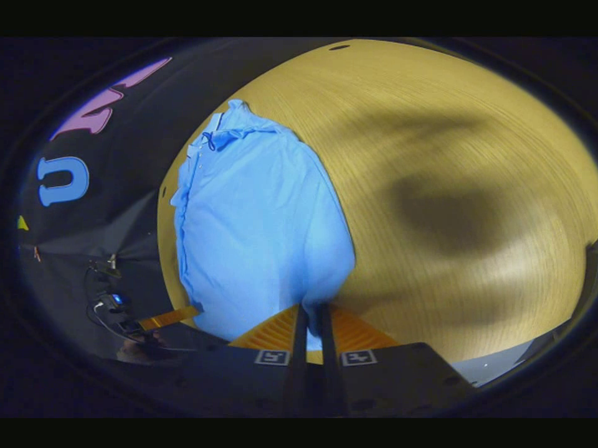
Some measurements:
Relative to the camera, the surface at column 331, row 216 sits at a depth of 16.6 centimetres.
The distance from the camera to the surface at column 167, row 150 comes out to 59.9 centimetres.
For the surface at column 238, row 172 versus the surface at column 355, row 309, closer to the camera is the surface at column 355, row 309.
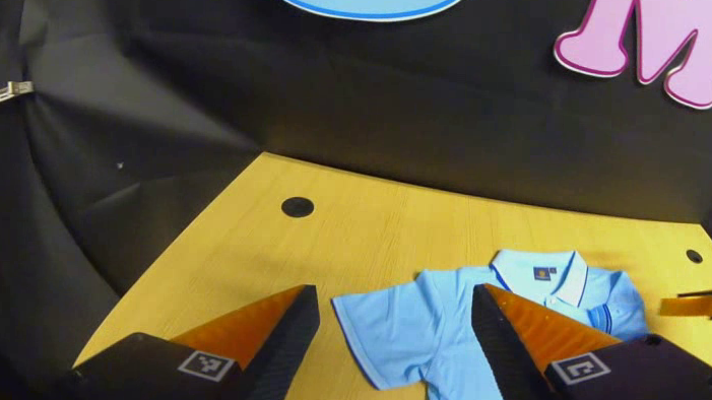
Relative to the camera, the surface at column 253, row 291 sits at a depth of 38.8 centimetres.
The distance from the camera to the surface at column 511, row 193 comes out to 51.2 centimetres.
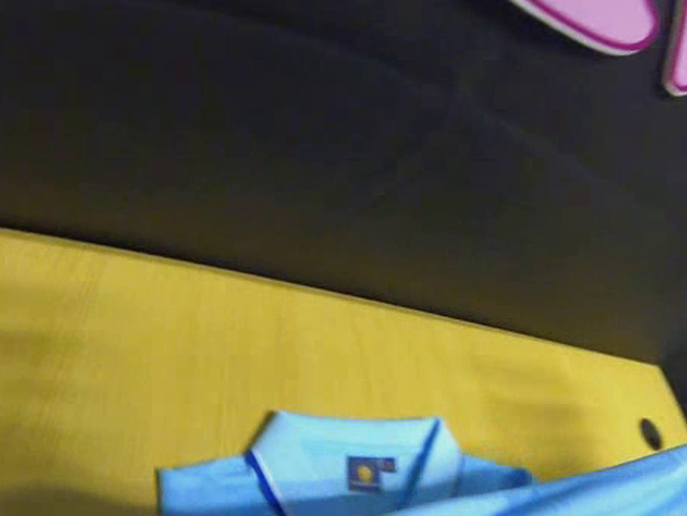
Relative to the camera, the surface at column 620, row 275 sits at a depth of 41.0 centimetres.
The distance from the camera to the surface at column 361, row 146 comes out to 27.6 centimetres.
